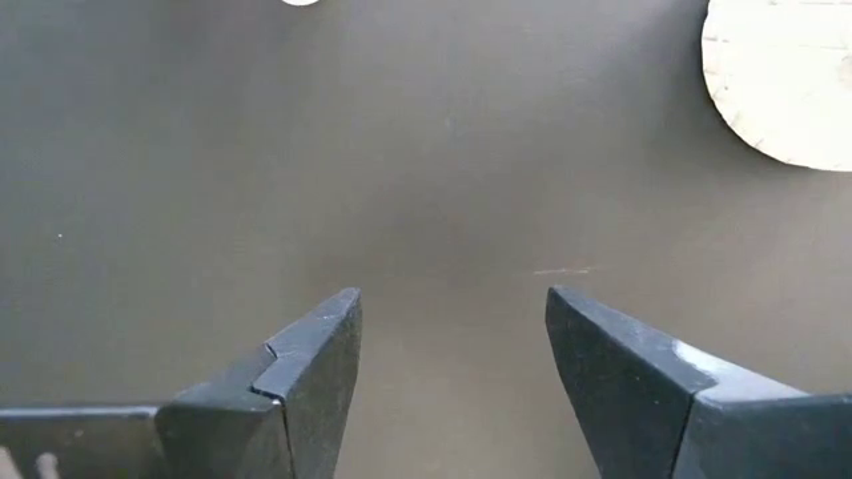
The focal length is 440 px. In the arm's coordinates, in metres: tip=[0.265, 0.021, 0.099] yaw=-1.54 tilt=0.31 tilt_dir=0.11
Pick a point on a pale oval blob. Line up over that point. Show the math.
Pale oval blob: at (776, 41)
Where the gripper would land: (452, 267)
Error right in the picture: about 0.157 m
Error up in the picture: about 0.109 m
Picture right, in the arm's axes = (cos(yaw), sin(yaw)) = (cos(-1.54), sin(-1.54)) = (0.031, -1.000)
Picture up, in the arm's axes = (-sin(yaw), cos(yaw)) = (1.000, 0.031)
Move = error right * picture right + error up * picture up = 0.157 * (0.031, -1.000) + 0.109 * (1.000, 0.031) = (0.114, -0.154) m
Target = tip + move = (0.265, 0.021) + (0.114, -0.154) = (0.379, -0.133) m
Length of the move = sqrt(0.114^2 + (-0.154)^2) = 0.192 m
Lined up before moving (within 0.02 m)? 0.192 >= 0.02, so no
